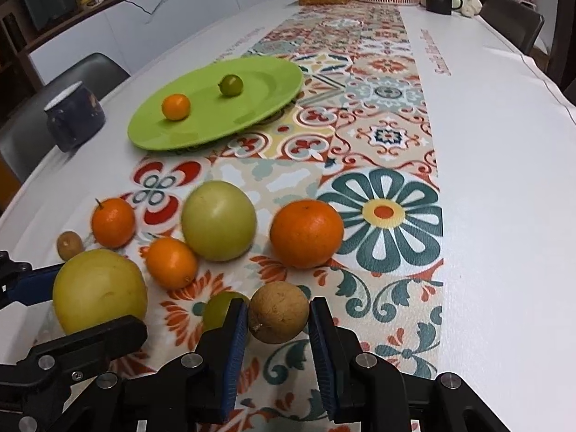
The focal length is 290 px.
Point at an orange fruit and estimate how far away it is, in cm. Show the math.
Pixel: (305, 233)
Opposite edges: (269, 234), (343, 234)
Apparent size = 343 - 269 = 74 px
True size: about 4.1 cm
Depth = focal length * true size / apparent size = 290 * 4.1 / 74 = 16.1 cm
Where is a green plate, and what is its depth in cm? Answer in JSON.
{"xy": [272, 81], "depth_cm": 31.4}
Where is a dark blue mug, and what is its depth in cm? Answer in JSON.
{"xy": [75, 115], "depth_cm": 32.4}
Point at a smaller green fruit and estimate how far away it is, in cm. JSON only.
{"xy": [215, 311], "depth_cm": 14.0}
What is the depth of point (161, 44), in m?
1.104
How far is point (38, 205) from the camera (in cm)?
29.0
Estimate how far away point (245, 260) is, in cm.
18.3
